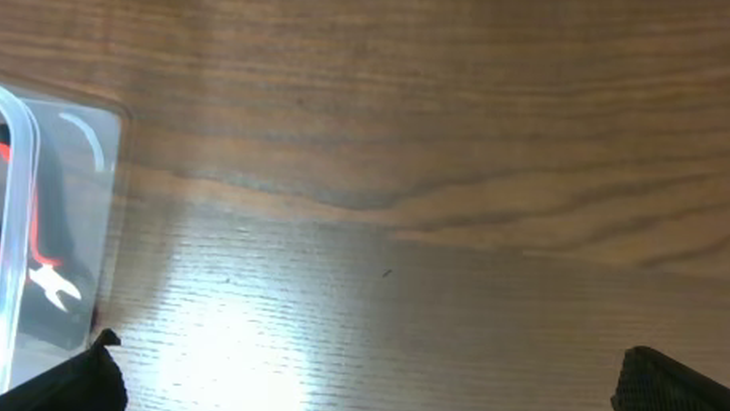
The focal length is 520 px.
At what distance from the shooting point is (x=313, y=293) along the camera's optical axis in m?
0.304

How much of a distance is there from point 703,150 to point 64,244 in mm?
368

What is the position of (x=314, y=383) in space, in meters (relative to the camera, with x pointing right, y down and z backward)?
(-0.030, 0.108, -0.314)

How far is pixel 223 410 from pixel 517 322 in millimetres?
186

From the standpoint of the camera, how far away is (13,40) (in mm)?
289

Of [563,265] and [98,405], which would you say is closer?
[98,405]

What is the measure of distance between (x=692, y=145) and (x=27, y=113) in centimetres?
32.2

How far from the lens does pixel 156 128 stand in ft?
0.961

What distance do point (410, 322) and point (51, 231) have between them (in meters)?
0.218

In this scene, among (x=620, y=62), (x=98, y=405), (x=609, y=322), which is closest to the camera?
(x=98, y=405)

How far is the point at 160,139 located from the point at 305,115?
85mm

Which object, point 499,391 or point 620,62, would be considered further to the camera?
point 499,391

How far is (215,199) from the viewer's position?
29.8 cm

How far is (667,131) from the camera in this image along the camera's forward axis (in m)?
0.279

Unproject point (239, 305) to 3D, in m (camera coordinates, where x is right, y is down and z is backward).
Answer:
(-0.074, 0.059, -0.308)

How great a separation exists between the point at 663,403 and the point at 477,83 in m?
0.224

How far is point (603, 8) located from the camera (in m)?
0.270

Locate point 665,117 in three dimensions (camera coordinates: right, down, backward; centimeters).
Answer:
(16.3, -4.8, -27.7)

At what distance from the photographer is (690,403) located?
0.073 metres

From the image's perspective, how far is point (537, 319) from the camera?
300mm

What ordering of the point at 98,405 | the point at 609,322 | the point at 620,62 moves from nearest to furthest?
the point at 98,405 → the point at 620,62 → the point at 609,322

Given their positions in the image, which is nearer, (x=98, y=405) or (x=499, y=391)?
(x=98, y=405)

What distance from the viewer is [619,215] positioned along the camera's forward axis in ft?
0.943
